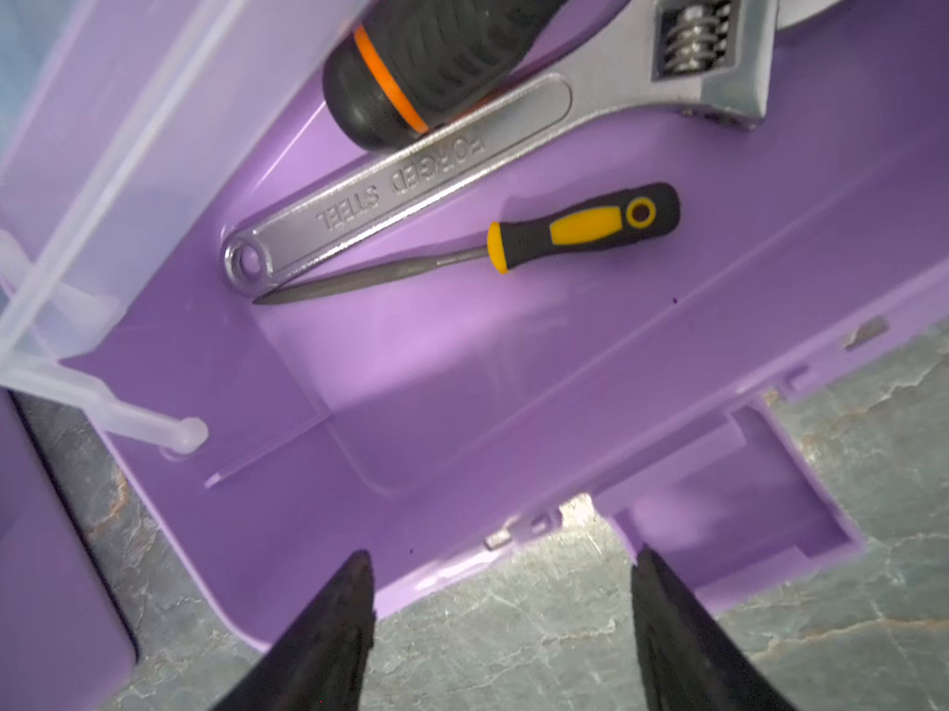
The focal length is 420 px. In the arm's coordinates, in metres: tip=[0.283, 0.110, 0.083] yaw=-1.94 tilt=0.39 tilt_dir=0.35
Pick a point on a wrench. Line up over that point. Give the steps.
Wrench: at (482, 150)
Where the gripper would land: (508, 560)
Offset right in the picture ≈ -0.024 m
Offset up in the picture ≈ 0.102 m
Picture right, in the arm's axes = (cos(yaw), sin(yaw)) = (cos(-1.94), sin(-1.94)) = (-0.361, -0.933)
Picture up, in the arm's axes = (-sin(yaw), cos(yaw)) = (0.933, -0.361)
Move = offset right × picture right + offset up × picture up = -0.024 × (-0.361, -0.933) + 0.102 × (0.933, -0.361) = (0.104, -0.014) m
New position = tip + move = (0.283, 0.110) + (0.104, -0.014) = (0.387, 0.096) m
Distance to move = √(0.104² + (-0.014)²) = 0.105 m
Lined up before the move (within 0.02 m)? 0.105 ≥ 0.02, so no
